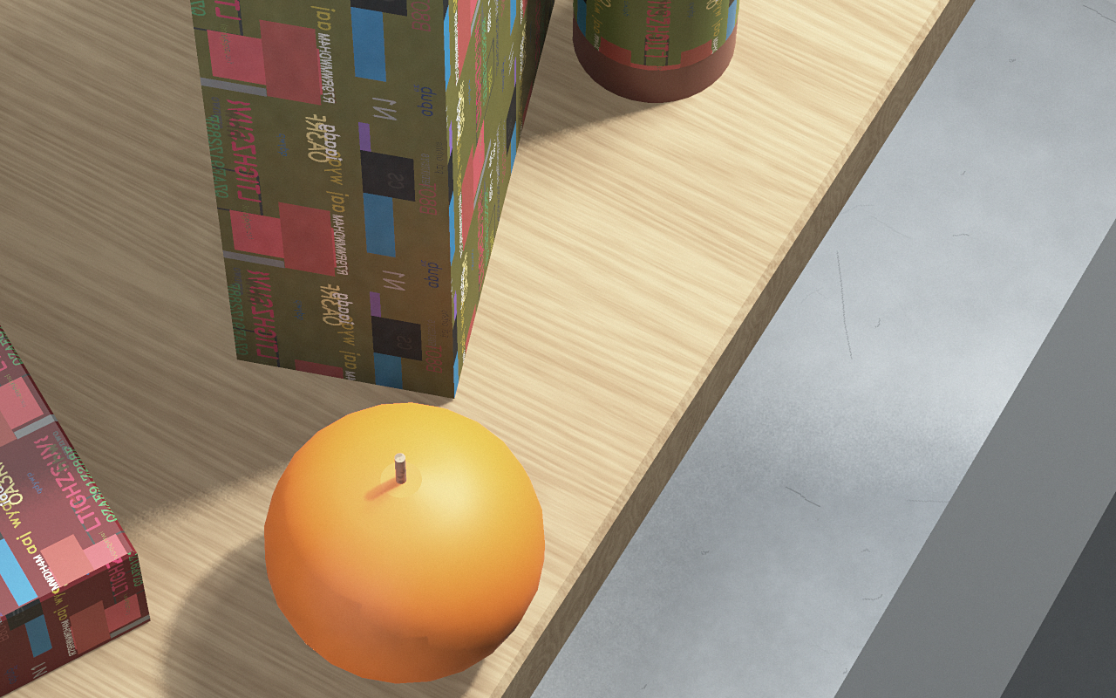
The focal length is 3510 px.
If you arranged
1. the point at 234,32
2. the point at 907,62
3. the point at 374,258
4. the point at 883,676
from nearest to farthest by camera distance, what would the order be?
the point at 883,676 → the point at 234,32 → the point at 374,258 → the point at 907,62

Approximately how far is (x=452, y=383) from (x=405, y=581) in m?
0.09

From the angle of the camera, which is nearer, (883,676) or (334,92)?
(883,676)

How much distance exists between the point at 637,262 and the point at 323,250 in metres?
0.10

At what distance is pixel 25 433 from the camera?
84.3 cm

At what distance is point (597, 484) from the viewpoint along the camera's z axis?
880 mm

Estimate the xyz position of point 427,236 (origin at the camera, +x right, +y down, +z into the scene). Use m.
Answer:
(-0.031, -0.027, 0.828)

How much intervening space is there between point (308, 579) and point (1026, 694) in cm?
31.7

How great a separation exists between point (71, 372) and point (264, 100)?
132 millimetres

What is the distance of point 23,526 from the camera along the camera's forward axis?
2.724 feet

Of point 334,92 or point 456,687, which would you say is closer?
point 334,92

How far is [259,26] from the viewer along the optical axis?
770 millimetres

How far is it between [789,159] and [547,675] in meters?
0.62

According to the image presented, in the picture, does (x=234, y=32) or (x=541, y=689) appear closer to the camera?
(x=234, y=32)

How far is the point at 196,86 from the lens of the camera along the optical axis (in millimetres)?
942

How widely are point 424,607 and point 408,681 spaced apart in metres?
0.03

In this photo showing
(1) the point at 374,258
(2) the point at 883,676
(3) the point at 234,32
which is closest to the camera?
(2) the point at 883,676

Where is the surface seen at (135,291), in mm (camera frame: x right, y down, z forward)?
(-109, -15, 908)

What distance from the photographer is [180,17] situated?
95.3 cm

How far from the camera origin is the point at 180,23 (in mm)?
952

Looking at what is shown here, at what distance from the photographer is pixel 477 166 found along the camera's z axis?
85.4cm

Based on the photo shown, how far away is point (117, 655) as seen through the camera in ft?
2.80

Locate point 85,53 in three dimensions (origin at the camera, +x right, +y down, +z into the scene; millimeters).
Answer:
(-127, -80, 947)
